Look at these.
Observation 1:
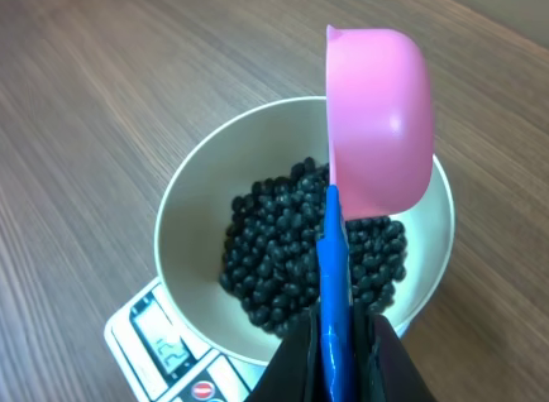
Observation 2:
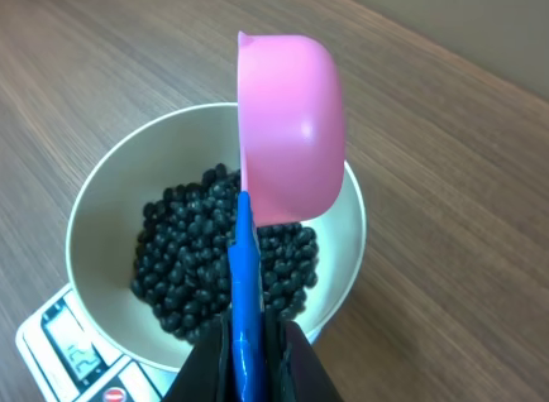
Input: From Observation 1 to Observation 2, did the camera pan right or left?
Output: right
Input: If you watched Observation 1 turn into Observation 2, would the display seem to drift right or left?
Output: left
